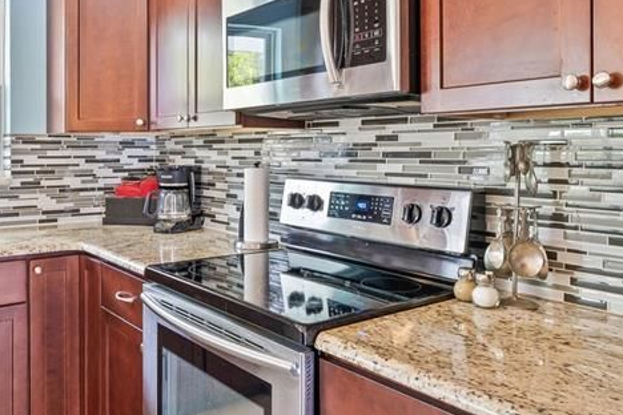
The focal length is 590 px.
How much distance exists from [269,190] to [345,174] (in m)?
0.36

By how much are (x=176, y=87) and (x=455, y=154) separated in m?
1.13

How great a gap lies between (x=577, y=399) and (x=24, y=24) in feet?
8.66

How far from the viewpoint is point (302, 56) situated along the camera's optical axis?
161 cm

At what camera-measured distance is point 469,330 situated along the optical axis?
1.30m

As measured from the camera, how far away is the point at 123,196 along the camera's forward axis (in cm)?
278

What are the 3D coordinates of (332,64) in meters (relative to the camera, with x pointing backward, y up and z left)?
(-1.48, 0.37, -0.05)

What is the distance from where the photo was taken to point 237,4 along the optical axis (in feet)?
6.05

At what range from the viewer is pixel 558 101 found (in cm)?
116

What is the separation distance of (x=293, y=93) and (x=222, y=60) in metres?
0.44

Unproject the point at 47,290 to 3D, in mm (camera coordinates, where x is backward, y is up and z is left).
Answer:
(-2246, -319, 1034)

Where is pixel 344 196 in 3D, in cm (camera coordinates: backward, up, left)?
(-193, 4, -9)

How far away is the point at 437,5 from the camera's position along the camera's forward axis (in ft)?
4.39

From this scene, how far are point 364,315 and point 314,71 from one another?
0.65 m

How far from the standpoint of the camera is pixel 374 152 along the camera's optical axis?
1997 millimetres

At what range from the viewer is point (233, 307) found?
145 cm

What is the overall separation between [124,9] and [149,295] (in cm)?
134

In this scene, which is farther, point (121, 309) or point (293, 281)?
point (121, 309)

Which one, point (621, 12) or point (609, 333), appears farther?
point (609, 333)

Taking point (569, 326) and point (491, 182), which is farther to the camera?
point (491, 182)

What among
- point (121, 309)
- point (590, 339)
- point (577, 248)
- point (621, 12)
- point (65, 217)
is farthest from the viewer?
point (65, 217)

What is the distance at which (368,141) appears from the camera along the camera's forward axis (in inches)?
79.6

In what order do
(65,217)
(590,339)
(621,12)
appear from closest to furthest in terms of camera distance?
(621,12), (590,339), (65,217)
